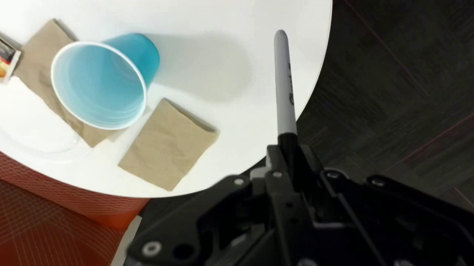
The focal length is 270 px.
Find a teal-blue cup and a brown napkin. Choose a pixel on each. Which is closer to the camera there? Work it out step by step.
Teal-blue cup: pixel (105, 83), depth: about 34.2 cm
Brown napkin: pixel (168, 145), depth: about 45.6 cm
Compare the depths: 34.2 < 45.6
Closer: teal-blue cup
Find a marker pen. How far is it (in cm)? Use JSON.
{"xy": [284, 83], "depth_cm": 18.4}
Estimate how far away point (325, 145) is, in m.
1.34
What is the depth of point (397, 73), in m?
1.13
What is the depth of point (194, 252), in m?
0.09
